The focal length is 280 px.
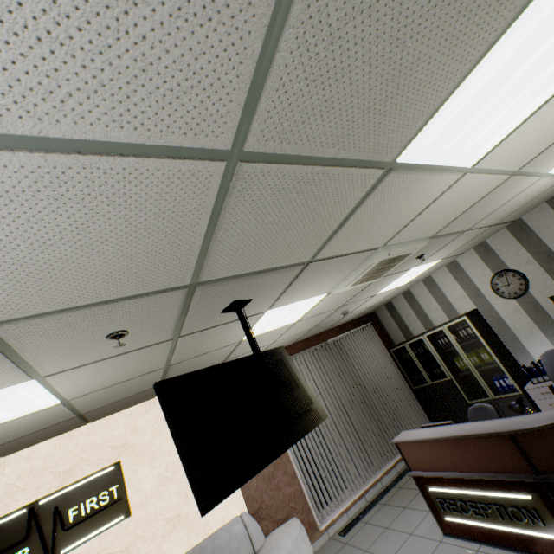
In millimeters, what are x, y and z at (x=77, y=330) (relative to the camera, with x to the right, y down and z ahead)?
(-1212, 323, 1683)

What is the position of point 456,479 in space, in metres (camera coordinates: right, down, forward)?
(2.16, 2.43, 3.33)

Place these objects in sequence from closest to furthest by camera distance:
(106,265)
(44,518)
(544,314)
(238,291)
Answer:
(106,265)
(238,291)
(44,518)
(544,314)

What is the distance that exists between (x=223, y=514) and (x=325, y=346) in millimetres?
3726

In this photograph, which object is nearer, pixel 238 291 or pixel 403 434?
pixel 238 291

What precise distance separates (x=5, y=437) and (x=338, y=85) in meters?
4.46

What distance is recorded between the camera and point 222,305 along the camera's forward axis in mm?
2373

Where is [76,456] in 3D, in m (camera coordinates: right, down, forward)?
(-2.96, 2.65, 4.09)

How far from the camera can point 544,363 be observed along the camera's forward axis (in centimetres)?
448

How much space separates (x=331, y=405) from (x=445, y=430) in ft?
9.31

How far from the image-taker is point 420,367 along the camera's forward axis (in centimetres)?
658

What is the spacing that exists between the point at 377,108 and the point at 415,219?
169cm

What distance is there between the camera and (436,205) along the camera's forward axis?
2.53 m

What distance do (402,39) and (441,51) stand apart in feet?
0.78

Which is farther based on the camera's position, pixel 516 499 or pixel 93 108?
pixel 516 499

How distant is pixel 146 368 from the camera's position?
3037 mm

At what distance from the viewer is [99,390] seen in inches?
118

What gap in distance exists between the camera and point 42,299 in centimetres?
130

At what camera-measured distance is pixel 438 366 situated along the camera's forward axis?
6.44 m

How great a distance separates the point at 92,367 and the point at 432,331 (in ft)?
20.8

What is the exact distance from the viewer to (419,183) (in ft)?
6.48

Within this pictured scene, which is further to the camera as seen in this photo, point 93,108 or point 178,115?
point 178,115

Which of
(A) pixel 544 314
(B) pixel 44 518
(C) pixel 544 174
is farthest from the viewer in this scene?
(A) pixel 544 314
